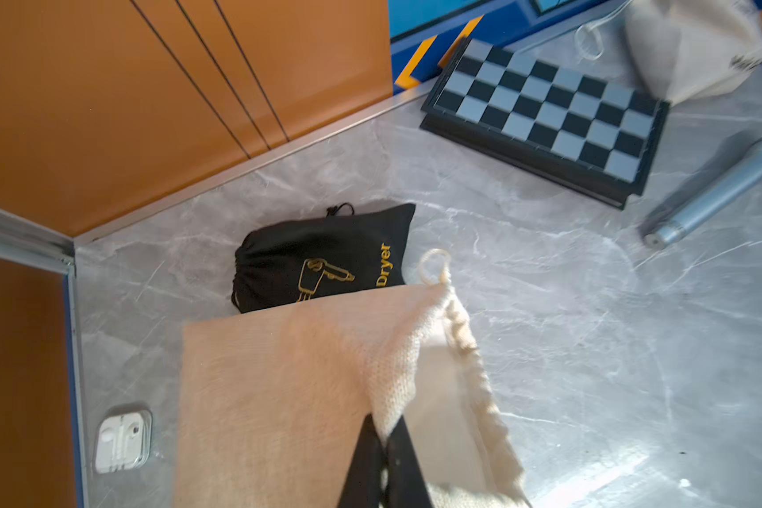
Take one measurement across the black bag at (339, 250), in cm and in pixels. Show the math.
True size ≈ 20.4 cm
Edges: (236, 269), (407, 238)
Size in the image = √((407 - 236)² + (269 - 238)²) = 174 px
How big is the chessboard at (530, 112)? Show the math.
True size ≈ 31.4 cm
Edges: (439, 78), (652, 158)
Size in the image = √((652 - 439)² + (158 - 78)²) = 228 px
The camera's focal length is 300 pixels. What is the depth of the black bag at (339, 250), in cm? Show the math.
Distance from the camera = focal length · true size / size in the image = 300 · 20.4 / 174 = 35.2 cm
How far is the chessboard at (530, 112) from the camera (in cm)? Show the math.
Distance from the camera = focal length · true size / size in the image = 300 · 31.4 / 228 = 41.3 cm
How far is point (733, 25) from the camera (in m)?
0.401
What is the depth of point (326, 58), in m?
0.432
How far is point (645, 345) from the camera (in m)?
0.364
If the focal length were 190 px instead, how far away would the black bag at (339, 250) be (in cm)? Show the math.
Distance from the camera = focal length · true size / size in the image = 190 · 20.4 / 174 = 22.3 cm
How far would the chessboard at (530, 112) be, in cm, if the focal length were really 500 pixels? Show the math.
Distance from the camera = focal length · true size / size in the image = 500 · 31.4 / 228 = 68.9 cm
